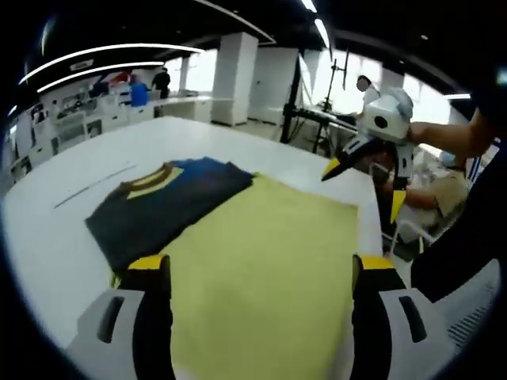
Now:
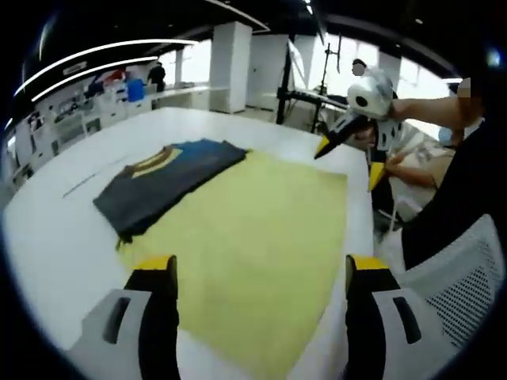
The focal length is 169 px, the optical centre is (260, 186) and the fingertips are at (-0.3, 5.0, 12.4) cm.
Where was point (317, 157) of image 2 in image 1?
[323, 180]
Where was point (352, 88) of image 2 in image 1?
[370, 107]
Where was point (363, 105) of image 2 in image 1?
[382, 127]
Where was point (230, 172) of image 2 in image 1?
[235, 201]
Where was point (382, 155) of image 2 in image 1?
[402, 182]
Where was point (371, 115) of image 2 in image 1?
[388, 138]
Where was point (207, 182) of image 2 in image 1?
[209, 212]
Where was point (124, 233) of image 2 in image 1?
[119, 269]
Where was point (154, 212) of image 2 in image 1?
[151, 247]
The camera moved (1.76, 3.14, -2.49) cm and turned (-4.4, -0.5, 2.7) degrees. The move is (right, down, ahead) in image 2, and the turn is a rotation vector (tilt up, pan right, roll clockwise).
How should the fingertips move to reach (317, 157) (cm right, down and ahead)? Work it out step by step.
Same point in image 1: (323, 180)
Lens distortion: small
Corrected for the turn = (323, 180) rotated by (4.4, 0.5, -2.7) degrees = (324, 164)
Parallax in x = 324 - 317 = 7 px, too small to triangulate
Estimated depth ≈ 31.5 cm
Right of the camera ≈ 11.2 cm
Down from the camera ≈ -5.7 cm
From the fingertips = (right, down, depth) - fingertips = (11.2, -5.7, 31.5) - (-0.3, 5.0, 12.4) = (11.5, -10.7, 19.1) cm
Between the fingers? no
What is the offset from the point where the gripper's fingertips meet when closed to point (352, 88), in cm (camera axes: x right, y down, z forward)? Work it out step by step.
Same point in image 1: (370, 107)
Lens distortion: too large to triangulate
Estimated depth ≈ 20.5 cm
Right of the camera ≈ 14.6 cm
Down from the camera ≈ -15.6 cm
From the fingertips = (right, down, depth) - fingertips = (14.6, -15.6, 20.5) - (-0.3, 5.0, 12.4) = (14.9, -20.6, 8.1) cm
Between the fingers? no
